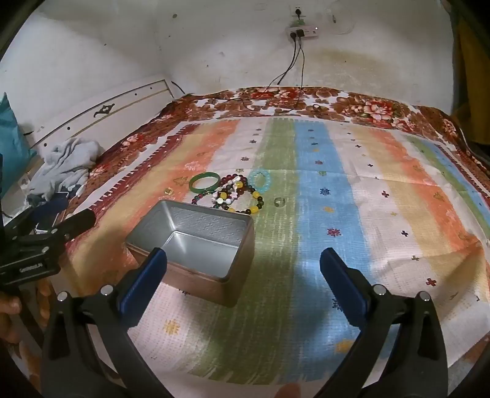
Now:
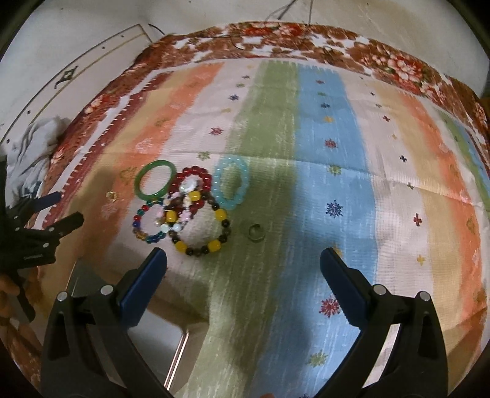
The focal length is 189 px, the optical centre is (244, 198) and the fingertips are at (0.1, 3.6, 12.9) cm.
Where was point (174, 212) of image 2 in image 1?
[225, 193]
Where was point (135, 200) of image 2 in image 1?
[190, 192]
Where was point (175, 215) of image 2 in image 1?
[227, 195]
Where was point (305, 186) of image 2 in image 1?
[305, 181]
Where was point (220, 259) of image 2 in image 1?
[258, 216]
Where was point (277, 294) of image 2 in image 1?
[298, 230]
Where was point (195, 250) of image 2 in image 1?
[241, 212]
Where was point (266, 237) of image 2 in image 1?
[285, 204]
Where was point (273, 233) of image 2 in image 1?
[290, 202]
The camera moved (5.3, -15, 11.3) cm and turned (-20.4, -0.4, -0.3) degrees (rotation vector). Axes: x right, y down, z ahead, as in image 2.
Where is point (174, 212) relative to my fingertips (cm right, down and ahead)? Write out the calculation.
Same point in image 1: (225, 193)
Lens distortion: small
With the camera's turn undone = (225, 193) rotated by (20.4, 0.4, 0.3) degrees = (225, 122)
Disparity in y = 122 - 212 = -90 px
Pixels from centre = 122 - 198 = -76 px
Depth = (focal length * move down - pixels from centre * move ahead) / disparity = (189 * (-15) - (-76) * 11.3) / (-90) = (-2835 - (-858.8)) / (-90) = -1976.2 / (-90) = 22.0 cm
Right of the camera ≈ -8.7 cm
Down from the camera ≈ 1.8 cm
Offset = (right, down, depth) - fingertips = (-8.7, 1.8, 22.0) - (0.1, 3.6, 12.9) = (-8.8, -1.8, 9.1) cm
Between the fingers? no
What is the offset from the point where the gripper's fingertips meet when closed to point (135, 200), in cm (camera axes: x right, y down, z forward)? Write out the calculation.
Same point in image 1: (190, 192)
Lens distortion: large, but it has little effect on this depth
With the camera's turn undone = (190, 192) rotated by (20.4, 0.4, 0.3) degrees = (187, 121)
Disparity in y = 121 - 200 = -79 px
Pixels from centre = 121 - 198 = -77 px
Depth = (focal length * move down - pixels from centre * move ahead) / disparity = (189 * (-15) - (-77) * 11.3) / (-79) = (-2835 - (-870.1)) / (-79) = -1964.9 / (-79) = 24.9 cm
Right of the camera ≈ -16.4 cm
Down from the camera ≈ 0.3 cm
Offset = (right, down, depth) - fingertips = (-16.4, 0.3, 24.9) - (0.1, 3.6, 12.9) = (-16.5, -3.3, 12.0) cm
Between the fingers? no
